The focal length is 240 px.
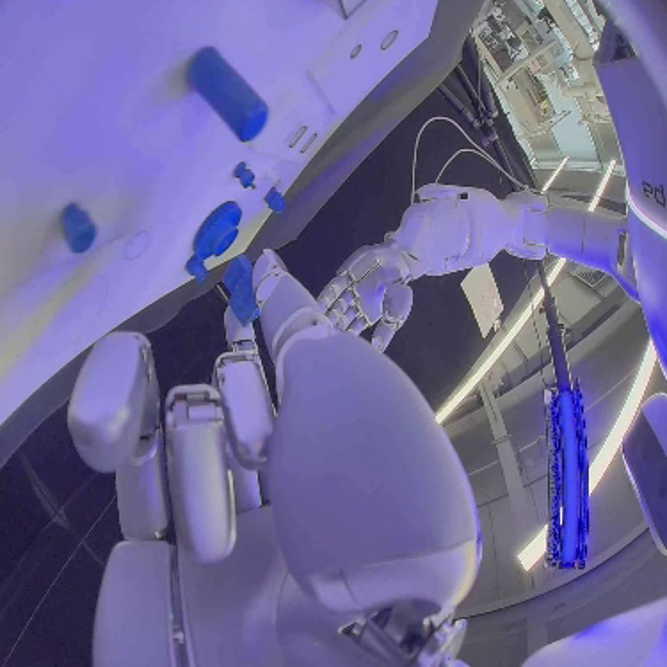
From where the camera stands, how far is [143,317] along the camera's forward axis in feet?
0.711

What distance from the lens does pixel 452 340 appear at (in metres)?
1.204

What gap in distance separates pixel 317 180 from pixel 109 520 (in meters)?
0.875

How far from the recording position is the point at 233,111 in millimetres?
68

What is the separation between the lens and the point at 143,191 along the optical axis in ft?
0.324

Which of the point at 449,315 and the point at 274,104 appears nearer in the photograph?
the point at 274,104

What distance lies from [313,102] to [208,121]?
117 mm

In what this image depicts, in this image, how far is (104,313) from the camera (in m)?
0.137

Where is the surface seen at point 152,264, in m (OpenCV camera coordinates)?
(-0.152, -0.052, 0.165)

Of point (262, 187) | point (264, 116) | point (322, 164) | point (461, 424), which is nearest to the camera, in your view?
point (264, 116)

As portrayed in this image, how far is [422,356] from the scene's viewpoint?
3.914 ft

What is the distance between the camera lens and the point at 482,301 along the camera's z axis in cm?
119.5

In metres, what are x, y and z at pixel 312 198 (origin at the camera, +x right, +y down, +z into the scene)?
(-0.045, -0.255, 0.533)

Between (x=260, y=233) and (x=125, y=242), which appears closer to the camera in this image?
(x=125, y=242)

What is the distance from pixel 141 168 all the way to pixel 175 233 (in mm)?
88

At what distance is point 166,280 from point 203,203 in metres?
0.087

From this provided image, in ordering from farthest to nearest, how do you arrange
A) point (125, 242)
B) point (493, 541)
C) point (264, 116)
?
point (493, 541) → point (125, 242) → point (264, 116)

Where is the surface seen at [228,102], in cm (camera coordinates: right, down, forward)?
(-3.5, -6.9, 6.7)

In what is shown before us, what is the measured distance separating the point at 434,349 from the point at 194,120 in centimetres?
126.2

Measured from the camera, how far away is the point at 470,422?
9.191 ft

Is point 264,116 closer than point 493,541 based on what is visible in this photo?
Yes

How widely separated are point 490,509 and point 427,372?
215.6 cm

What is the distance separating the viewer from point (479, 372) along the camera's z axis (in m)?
2.231
